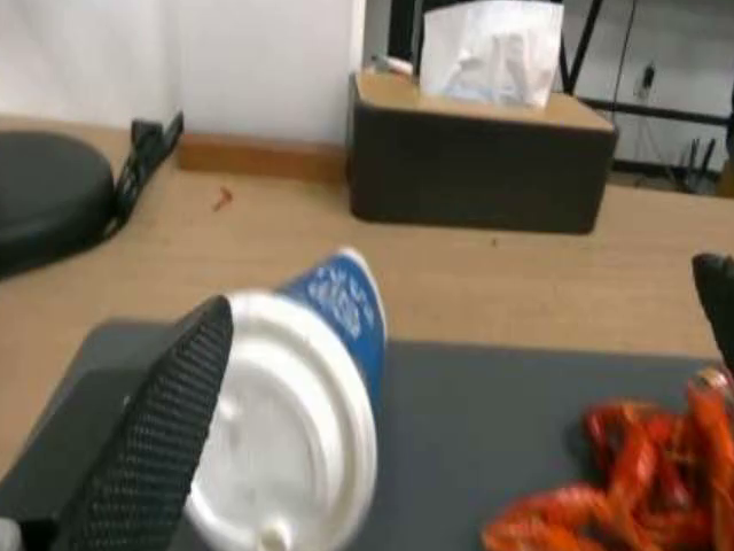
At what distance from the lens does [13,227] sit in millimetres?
399

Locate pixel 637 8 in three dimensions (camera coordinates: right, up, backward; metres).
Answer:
(1.309, 0.969, -2.575)

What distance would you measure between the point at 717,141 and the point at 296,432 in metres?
3.226

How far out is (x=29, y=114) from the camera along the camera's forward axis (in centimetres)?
58.4

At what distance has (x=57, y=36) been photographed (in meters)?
0.560

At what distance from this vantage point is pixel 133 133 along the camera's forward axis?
54.2cm

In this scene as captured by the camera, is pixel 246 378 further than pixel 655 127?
No

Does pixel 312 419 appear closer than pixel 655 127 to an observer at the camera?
Yes

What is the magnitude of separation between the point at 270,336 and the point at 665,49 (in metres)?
3.004

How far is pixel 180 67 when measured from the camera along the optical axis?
54.2cm

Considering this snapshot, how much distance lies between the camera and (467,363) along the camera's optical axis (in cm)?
36.8

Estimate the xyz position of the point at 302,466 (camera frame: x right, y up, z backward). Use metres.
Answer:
(-0.024, -0.055, -0.221)

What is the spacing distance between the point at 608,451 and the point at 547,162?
240 mm

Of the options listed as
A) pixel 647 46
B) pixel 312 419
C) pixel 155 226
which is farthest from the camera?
pixel 647 46

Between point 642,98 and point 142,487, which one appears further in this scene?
point 642,98

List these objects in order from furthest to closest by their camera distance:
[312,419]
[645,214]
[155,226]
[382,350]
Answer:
[645,214] → [155,226] → [382,350] → [312,419]

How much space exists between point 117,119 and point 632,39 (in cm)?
269.0

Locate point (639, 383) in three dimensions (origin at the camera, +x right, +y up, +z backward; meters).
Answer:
(0.184, -0.055, -0.366)

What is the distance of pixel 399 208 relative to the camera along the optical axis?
1.610 feet

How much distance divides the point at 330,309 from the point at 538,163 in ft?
0.909

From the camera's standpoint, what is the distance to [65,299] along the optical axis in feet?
1.269

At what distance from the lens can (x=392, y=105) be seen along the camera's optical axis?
1.509ft

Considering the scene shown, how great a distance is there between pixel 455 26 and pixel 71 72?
38.0cm
